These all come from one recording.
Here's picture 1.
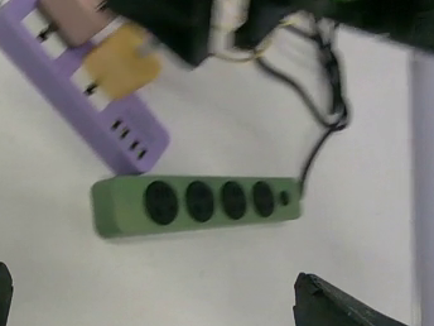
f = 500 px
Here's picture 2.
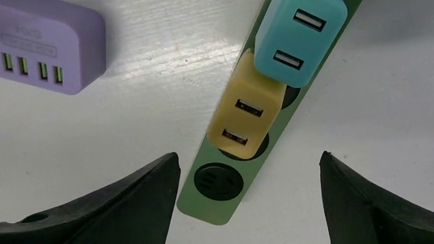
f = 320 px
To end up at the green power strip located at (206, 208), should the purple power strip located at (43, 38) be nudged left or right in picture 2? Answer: right
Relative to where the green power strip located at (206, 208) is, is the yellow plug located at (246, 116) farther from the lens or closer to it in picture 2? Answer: closer
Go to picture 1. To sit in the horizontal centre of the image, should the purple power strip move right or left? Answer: right
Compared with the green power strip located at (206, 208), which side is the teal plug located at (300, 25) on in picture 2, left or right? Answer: right
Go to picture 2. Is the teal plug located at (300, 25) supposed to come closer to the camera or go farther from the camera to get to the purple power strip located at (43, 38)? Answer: farther
